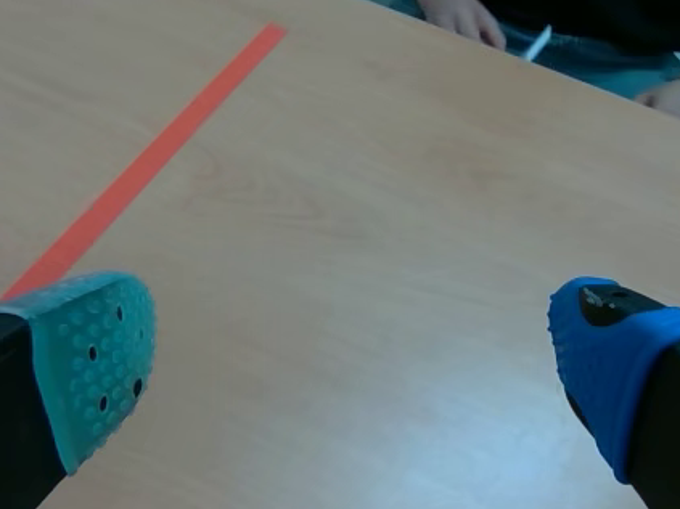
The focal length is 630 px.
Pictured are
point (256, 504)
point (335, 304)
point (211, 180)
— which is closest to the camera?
point (256, 504)

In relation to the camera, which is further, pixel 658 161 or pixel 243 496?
pixel 658 161

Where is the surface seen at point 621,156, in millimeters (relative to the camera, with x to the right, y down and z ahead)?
(250, -88, 540)

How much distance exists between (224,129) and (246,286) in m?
0.147

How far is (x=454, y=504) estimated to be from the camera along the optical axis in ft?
1.102

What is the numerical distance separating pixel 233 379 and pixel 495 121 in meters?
0.325

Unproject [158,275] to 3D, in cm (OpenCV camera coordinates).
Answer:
(-11.3, 1.4, 40.9)

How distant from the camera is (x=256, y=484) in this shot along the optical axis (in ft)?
1.097

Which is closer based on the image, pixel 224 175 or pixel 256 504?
pixel 256 504

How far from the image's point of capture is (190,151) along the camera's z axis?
47.8cm

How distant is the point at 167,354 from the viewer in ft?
1.233

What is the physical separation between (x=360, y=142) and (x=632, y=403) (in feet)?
1.400

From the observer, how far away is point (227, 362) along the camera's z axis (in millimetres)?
377

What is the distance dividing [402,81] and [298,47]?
97 mm

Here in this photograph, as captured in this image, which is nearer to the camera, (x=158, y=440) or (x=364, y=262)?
(x=158, y=440)

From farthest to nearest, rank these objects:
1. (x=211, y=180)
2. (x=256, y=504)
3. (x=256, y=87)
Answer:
(x=256, y=87)
(x=211, y=180)
(x=256, y=504)

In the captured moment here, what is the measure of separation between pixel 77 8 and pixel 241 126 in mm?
193

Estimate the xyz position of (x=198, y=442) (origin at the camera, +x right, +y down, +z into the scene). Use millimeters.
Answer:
(-76, 102, 346)

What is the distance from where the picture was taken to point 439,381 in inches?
15.04

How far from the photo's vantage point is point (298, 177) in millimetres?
476

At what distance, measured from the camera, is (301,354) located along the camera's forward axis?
385 mm

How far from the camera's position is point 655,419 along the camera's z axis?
0.091 m

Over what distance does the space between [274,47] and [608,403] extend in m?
0.520
